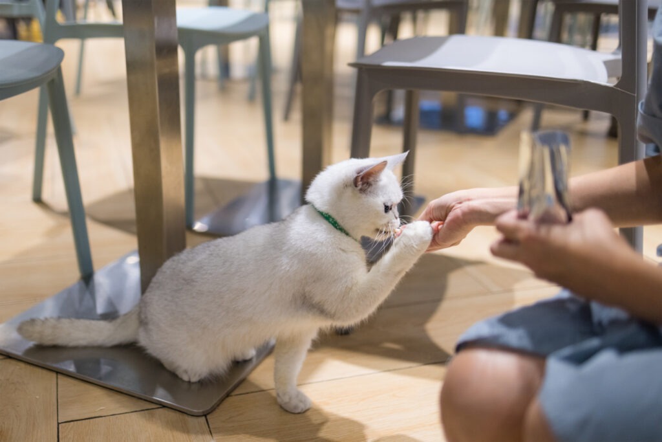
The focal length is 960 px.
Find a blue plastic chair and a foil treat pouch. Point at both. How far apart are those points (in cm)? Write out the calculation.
Blue plastic chair: pixel (220, 33), depth ≈ 187.7 cm
Foil treat pouch: pixel (544, 176), depth ≈ 101.1 cm
Offset in the image plane ≈ 54.5 cm
Depth offset = 187.7 - 101.1 = 86.6 cm
Straight-line distance = √(offset in the image plane² + depth offset²) = √(54.5² + 86.6²) = 102.3 cm
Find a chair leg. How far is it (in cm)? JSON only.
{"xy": [70, 173], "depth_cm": 169.4}
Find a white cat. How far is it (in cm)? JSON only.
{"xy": [266, 282], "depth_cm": 138.6}
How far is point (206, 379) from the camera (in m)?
1.481
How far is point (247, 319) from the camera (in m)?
1.402
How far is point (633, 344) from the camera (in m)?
1.040
